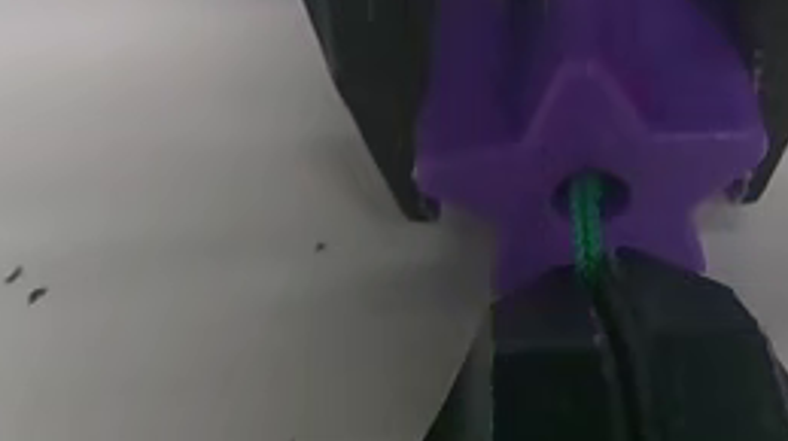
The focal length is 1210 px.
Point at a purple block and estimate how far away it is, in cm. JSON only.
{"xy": [588, 56], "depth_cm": 10.6}
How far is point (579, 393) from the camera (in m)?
0.07
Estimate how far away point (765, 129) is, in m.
0.11
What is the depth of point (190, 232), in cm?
13.8
